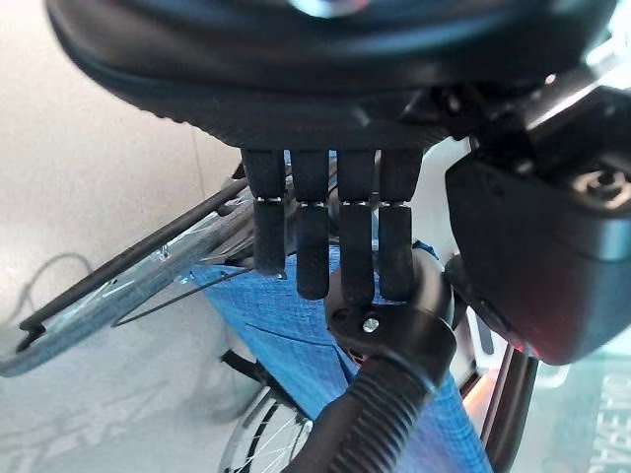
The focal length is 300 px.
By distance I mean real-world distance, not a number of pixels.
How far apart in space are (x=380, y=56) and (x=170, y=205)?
2.641ft

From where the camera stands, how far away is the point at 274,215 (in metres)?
0.12

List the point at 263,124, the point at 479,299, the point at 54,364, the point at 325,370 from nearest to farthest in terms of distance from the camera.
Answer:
the point at 263,124 → the point at 479,299 → the point at 325,370 → the point at 54,364

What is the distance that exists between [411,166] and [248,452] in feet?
2.68

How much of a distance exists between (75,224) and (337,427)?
0.75 meters

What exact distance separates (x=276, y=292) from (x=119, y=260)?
28.2cm

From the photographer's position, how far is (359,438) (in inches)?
3.75

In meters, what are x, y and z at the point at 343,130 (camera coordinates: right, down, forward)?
(0.003, -0.026, 0.065)

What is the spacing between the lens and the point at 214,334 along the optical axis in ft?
2.55

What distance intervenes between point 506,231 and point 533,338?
3.3 cm

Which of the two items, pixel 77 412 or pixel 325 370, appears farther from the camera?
pixel 77 412

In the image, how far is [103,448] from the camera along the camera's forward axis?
0.60m

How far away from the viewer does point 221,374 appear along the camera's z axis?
0.78m

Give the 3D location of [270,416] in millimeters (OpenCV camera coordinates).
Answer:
(-157, 436, 770)

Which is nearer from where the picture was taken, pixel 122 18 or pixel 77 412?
pixel 122 18

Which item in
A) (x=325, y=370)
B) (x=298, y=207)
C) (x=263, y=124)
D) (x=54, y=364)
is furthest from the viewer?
(x=54, y=364)

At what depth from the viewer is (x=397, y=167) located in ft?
0.35

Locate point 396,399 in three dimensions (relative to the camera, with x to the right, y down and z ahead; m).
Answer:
(0.022, 0.051, 0.099)

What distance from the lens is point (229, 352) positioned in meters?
0.80

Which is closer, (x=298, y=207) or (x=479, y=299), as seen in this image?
(x=479, y=299)

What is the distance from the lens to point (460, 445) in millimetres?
219

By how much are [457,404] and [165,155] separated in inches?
31.83

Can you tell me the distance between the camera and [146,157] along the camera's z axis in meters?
0.71
